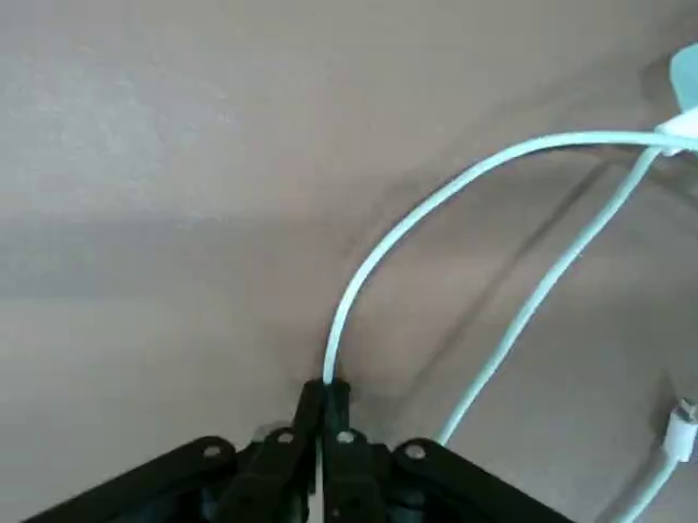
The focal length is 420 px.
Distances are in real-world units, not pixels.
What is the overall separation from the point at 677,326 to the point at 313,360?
0.447 ft

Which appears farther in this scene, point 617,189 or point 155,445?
point 155,445

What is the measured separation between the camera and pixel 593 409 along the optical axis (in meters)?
0.164

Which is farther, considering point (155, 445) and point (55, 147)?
point (155, 445)

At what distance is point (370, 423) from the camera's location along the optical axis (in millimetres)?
167

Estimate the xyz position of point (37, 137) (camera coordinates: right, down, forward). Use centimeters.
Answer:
(-11.0, -4.6, 14.7)

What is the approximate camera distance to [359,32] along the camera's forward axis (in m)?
0.137

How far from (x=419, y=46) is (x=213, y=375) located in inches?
5.52

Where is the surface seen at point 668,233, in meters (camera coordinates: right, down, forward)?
(0.112, -0.012, 0.148)

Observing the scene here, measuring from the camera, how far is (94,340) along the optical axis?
0.163 metres

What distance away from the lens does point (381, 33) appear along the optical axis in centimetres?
13.7

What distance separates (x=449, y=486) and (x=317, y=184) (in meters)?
0.101

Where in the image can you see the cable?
(436,201)

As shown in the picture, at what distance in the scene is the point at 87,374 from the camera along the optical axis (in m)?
0.166

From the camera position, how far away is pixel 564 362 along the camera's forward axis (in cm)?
16.0

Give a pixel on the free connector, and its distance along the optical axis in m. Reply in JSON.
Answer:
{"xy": [678, 437], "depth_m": 0.160}

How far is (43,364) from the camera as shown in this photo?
166mm

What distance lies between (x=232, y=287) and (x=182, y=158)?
49 mm

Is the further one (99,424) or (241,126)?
(99,424)
